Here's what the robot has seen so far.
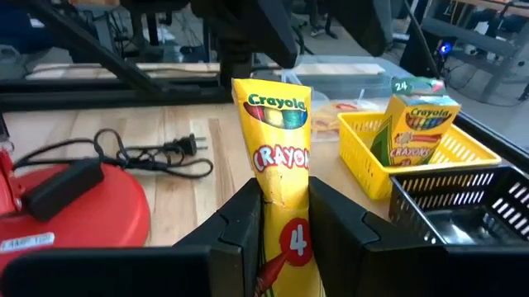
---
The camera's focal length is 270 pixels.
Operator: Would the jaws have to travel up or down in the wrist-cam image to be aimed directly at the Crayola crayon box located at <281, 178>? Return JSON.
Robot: {"value": "up"}
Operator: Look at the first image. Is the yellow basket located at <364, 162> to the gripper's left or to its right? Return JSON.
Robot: {"value": "right"}
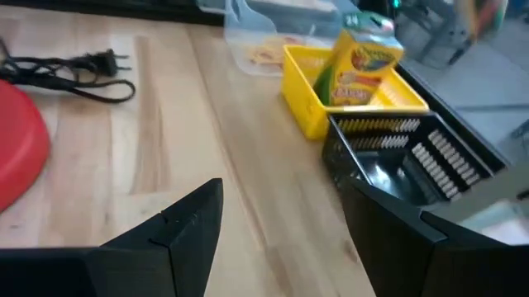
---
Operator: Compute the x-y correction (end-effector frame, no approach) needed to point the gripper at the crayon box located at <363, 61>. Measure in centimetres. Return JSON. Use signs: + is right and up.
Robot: {"right_cm": 9.7, "up_cm": 4.0}
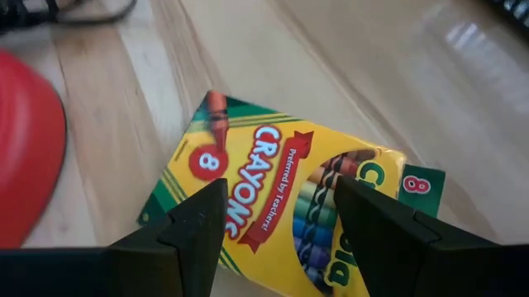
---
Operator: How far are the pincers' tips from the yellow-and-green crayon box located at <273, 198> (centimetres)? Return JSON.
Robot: {"value_cm": 1.0}
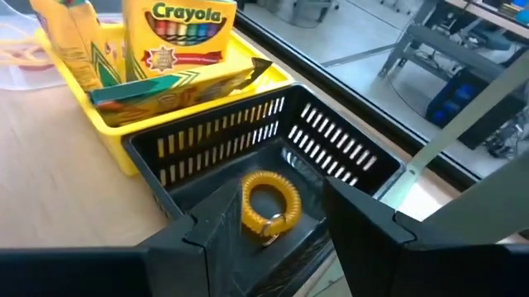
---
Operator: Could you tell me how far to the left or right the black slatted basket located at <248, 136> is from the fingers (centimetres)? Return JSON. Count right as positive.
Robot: {"right_cm": -2.3}
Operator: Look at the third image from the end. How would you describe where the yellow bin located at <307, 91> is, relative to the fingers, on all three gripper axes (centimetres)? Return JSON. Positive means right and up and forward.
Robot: {"right_cm": 3.4, "up_cm": 1.2, "forward_cm": 18.1}
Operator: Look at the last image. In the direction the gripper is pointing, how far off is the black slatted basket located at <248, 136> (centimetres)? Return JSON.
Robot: {"value_cm": 11.0}
